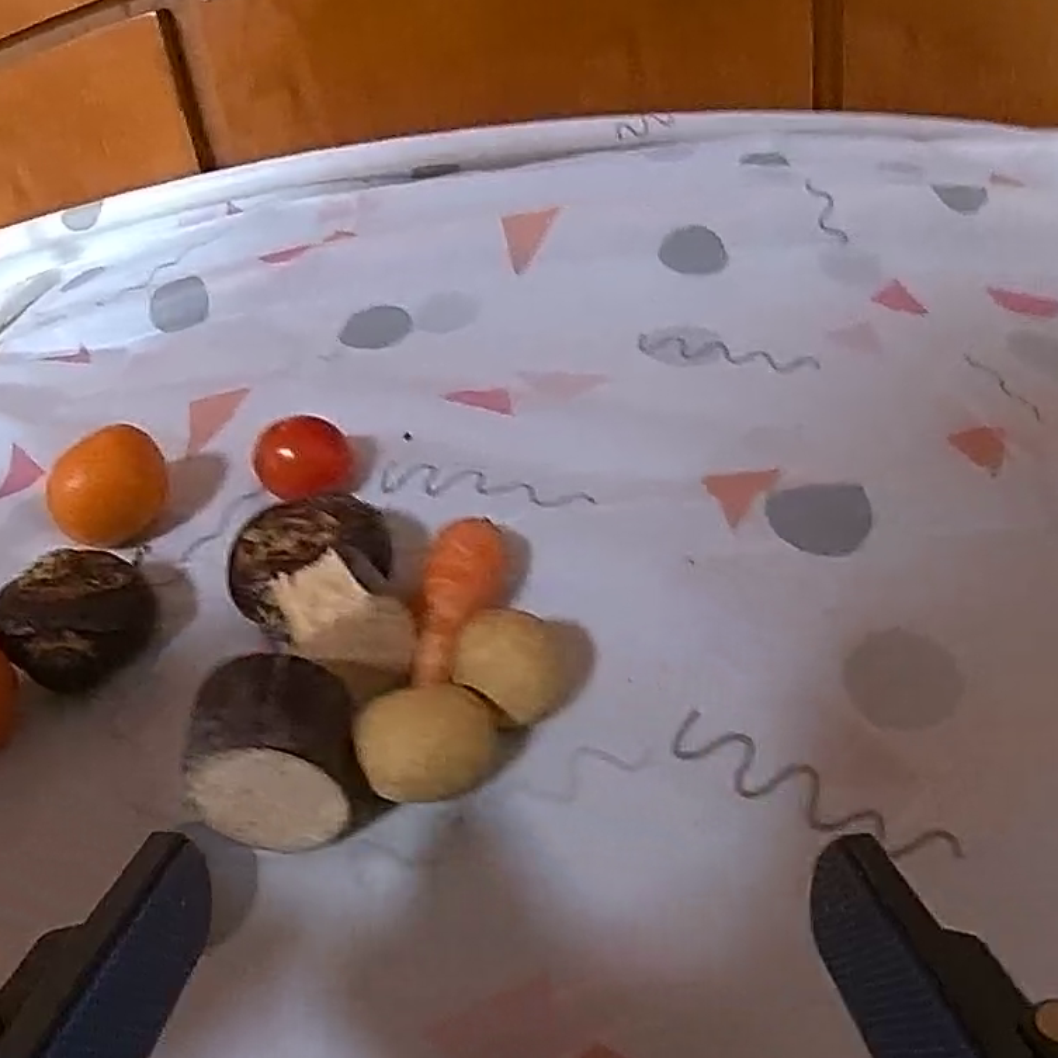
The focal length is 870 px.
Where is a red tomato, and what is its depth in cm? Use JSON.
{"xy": [304, 457], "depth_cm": 25.4}
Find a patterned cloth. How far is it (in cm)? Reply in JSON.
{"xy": [967, 495], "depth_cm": 23.0}
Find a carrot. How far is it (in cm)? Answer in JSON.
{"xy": [460, 583], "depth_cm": 21.0}
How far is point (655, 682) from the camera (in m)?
0.197
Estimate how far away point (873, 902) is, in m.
0.092
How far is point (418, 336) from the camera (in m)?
0.334
